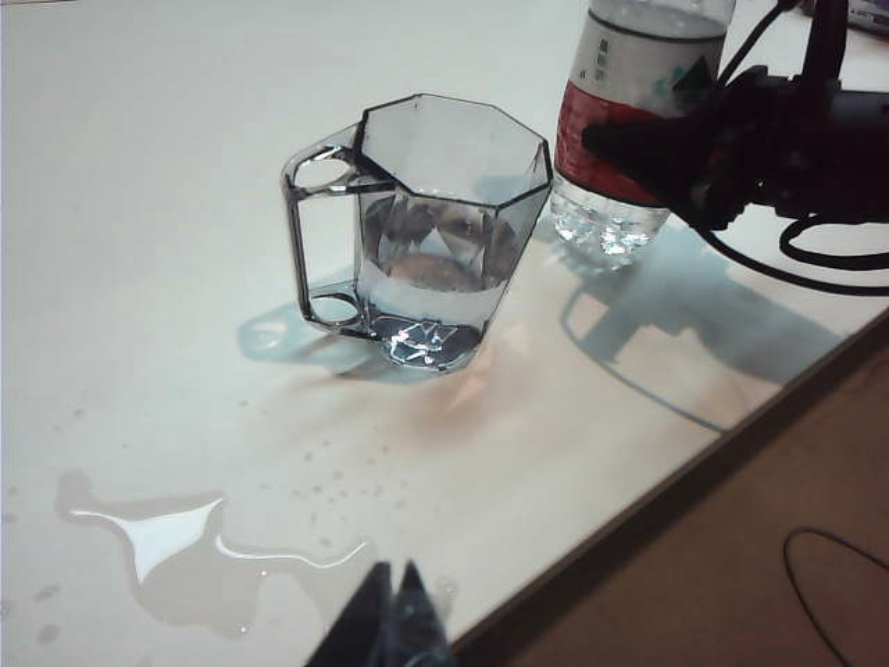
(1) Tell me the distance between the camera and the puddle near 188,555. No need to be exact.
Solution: 23 cm or so.
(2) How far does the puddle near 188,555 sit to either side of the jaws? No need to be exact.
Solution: My estimate is 9 cm left.
